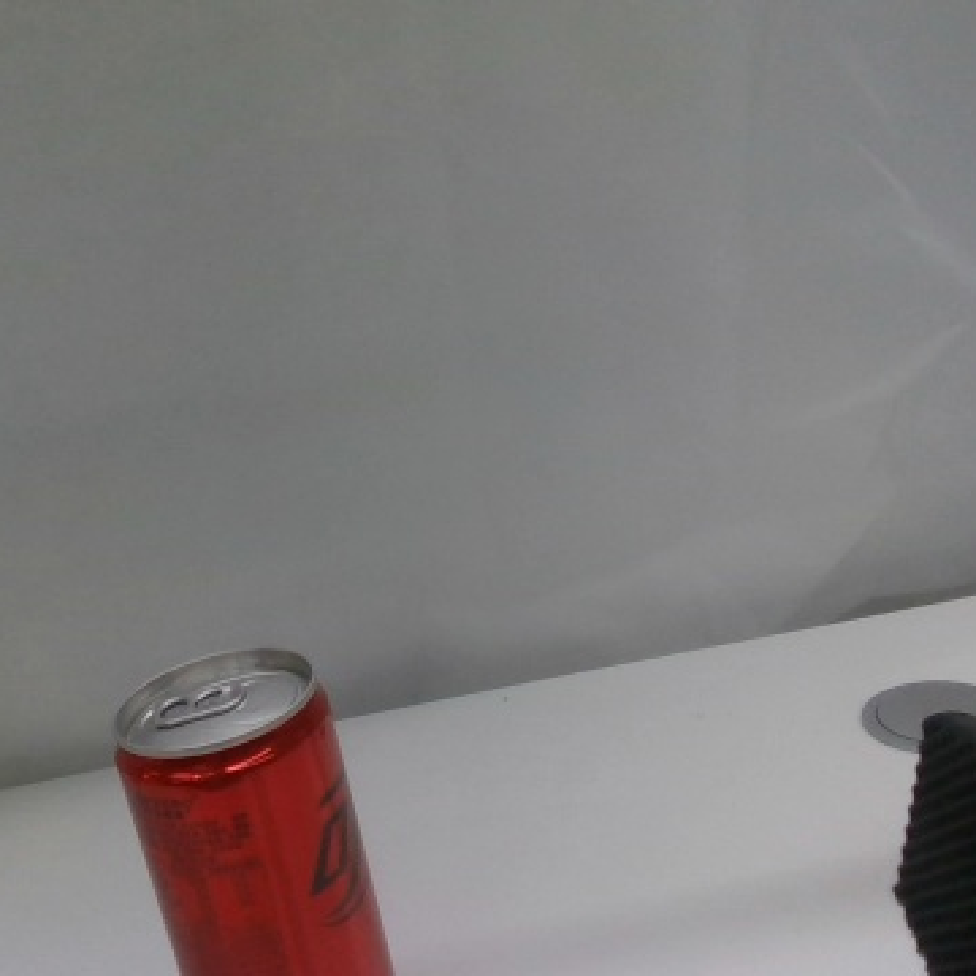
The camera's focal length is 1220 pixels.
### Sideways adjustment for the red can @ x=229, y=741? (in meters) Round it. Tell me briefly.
Approximately 0.04m left.

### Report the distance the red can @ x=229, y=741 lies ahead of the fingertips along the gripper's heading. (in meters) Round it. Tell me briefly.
Close to 0.16m.

